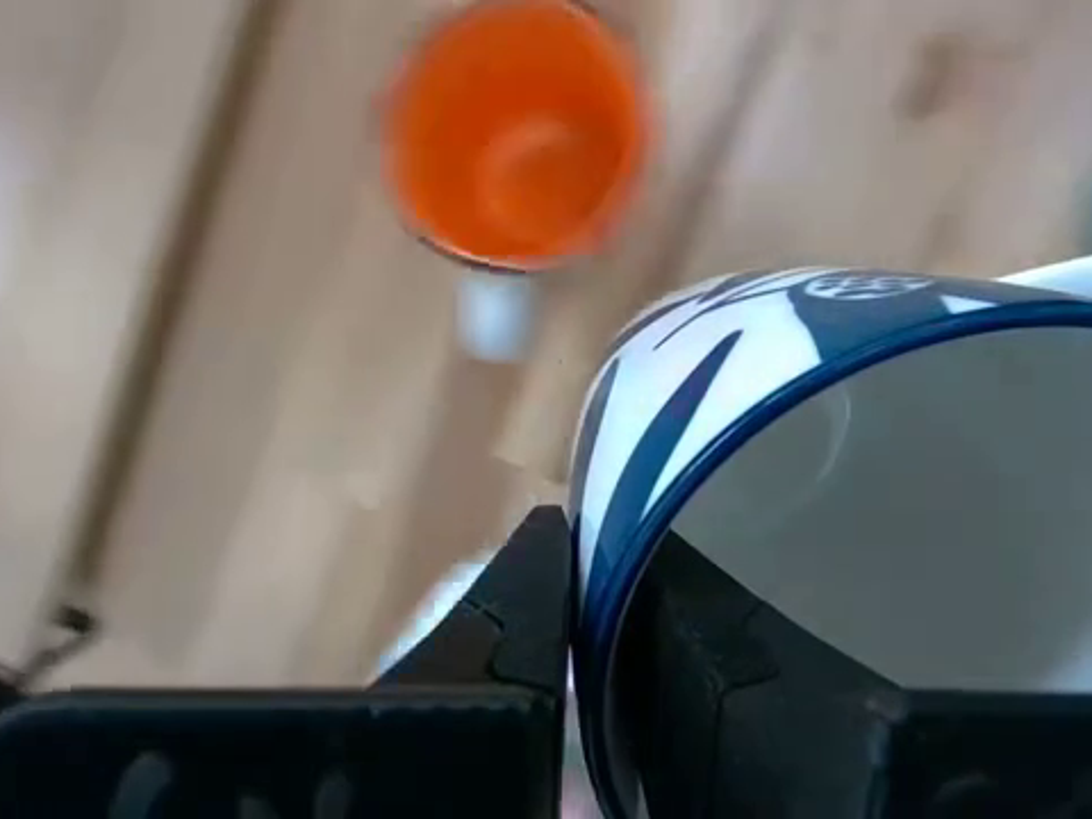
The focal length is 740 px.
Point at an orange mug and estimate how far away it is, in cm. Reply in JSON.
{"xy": [517, 110], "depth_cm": 26.7}
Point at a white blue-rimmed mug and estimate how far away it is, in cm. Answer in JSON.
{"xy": [1059, 469], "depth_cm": 11.1}
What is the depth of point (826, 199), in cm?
31.6
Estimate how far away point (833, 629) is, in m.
0.125
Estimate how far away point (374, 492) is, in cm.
35.4
